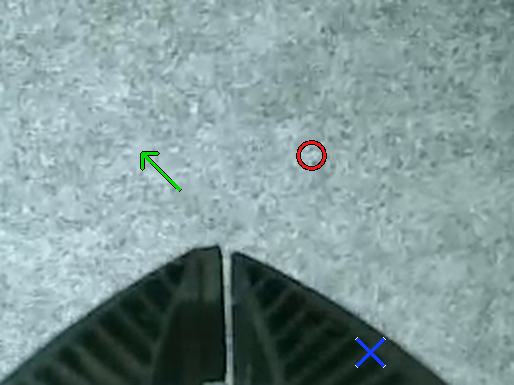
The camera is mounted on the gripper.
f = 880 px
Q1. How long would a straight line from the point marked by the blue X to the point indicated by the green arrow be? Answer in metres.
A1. 0.153

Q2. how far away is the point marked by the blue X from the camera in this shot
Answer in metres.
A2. 0.109

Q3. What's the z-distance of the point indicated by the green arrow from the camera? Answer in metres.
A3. 0.252

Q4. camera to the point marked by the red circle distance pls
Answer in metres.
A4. 0.242

